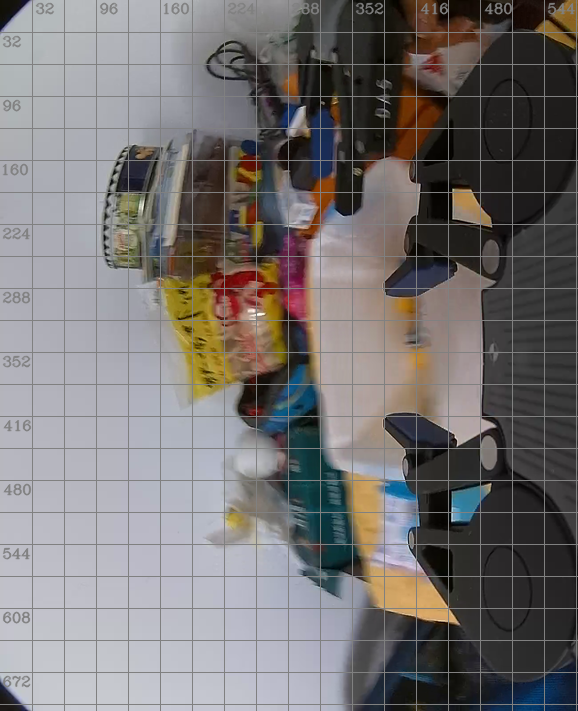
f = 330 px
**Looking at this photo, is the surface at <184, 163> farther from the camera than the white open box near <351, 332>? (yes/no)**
Yes.

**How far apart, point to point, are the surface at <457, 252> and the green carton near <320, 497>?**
0.539 m.

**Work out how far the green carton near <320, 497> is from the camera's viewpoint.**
0.538 m.

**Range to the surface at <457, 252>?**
0.071 m.

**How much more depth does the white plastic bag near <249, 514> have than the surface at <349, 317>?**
0.123 m.

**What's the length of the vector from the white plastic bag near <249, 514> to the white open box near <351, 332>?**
0.363 m.

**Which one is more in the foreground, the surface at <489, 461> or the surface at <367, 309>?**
The surface at <489, 461>.

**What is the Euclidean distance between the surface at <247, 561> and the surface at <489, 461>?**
0.732 m.

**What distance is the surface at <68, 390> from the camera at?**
0.550 m.

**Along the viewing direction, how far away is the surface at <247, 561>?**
0.621 m.

